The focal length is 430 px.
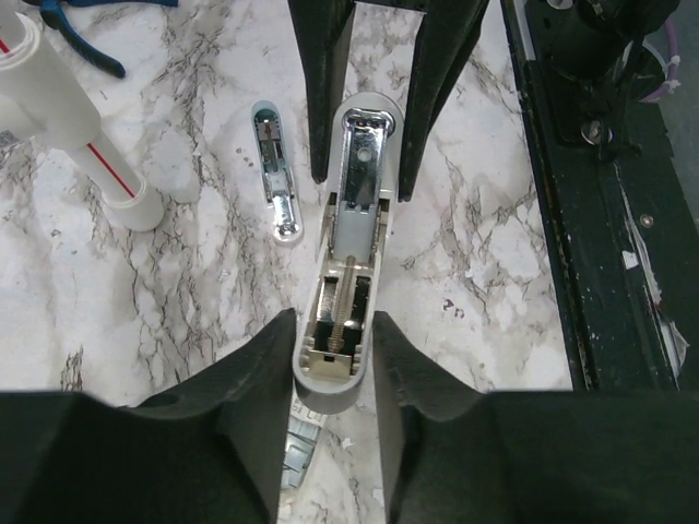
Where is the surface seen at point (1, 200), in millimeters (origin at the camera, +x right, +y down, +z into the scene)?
(-299, -57, 360)

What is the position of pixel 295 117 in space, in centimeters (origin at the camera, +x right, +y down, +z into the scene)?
(-5.5, -14.3, 40.7)

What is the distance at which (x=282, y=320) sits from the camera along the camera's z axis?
13.5 cm

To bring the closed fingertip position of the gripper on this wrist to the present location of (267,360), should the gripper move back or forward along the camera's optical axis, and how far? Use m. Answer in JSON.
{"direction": "back", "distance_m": 0.043}

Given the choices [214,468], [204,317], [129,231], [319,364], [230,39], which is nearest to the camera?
[214,468]

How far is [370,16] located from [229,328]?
0.363m

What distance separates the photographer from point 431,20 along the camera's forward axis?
126 mm

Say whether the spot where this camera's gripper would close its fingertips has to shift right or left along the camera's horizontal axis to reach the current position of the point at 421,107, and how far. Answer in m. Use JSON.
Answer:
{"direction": "right", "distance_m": 0.029}

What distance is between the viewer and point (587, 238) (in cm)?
37.9

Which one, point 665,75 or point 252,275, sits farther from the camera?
point 665,75

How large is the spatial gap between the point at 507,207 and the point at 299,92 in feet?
0.746

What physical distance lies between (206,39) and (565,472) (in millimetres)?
504

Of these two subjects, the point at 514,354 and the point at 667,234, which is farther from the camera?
the point at 667,234

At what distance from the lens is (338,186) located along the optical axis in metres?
0.162

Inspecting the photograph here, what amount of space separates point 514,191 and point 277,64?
264 mm

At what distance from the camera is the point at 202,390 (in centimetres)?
8.1

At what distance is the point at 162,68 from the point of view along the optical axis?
1.377ft

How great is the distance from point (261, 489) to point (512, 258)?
1.040ft

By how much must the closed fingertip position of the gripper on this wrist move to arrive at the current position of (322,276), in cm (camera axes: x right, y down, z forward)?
(-0.4, -1.5, 0.6)

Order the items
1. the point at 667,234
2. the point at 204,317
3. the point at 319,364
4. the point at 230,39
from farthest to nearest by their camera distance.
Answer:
the point at 230,39 → the point at 667,234 → the point at 204,317 → the point at 319,364

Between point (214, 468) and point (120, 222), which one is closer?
point (214, 468)

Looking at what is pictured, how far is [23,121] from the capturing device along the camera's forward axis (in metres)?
0.206

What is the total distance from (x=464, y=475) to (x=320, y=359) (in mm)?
90

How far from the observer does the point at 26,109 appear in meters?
0.205

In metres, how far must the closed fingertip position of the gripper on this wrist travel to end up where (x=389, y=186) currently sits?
0.055

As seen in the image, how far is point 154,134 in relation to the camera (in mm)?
392

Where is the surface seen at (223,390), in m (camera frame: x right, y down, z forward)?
(-0.025, 0.024, 0.082)
